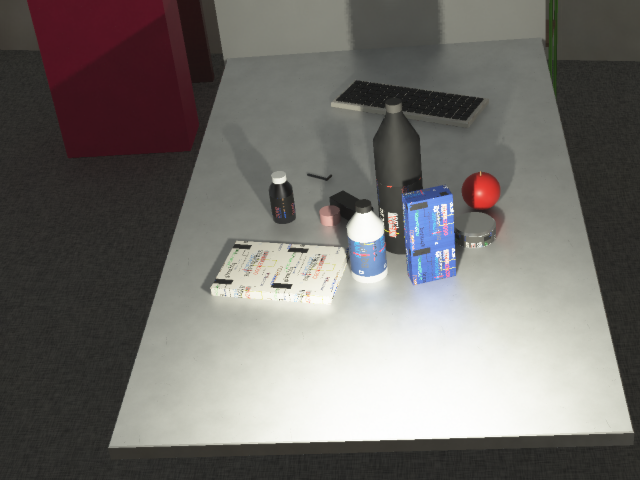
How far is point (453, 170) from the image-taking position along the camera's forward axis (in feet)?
8.051

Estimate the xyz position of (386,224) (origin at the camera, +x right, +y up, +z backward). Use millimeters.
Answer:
(128, 30, -2186)

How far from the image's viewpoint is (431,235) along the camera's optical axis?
2.071 metres

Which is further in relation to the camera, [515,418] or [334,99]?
[334,99]

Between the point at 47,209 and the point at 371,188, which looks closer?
the point at 371,188

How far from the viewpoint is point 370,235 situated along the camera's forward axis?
6.836ft

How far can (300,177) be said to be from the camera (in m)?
2.496

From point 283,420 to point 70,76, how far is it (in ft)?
8.298

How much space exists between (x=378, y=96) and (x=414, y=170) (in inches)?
26.27

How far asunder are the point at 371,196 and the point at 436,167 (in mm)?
175

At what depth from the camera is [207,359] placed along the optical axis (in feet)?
6.571

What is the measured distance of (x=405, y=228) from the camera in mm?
2083

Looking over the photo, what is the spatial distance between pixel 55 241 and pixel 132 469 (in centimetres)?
117.0

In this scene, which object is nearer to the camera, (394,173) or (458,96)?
(394,173)

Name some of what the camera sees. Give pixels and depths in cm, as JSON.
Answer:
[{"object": "cylinder", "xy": [330, 215], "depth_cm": 230.9}]

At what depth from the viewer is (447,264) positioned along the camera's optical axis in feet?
6.936

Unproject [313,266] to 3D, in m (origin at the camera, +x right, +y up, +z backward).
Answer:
(-0.013, -0.051, -2.176)

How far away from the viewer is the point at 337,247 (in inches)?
87.45
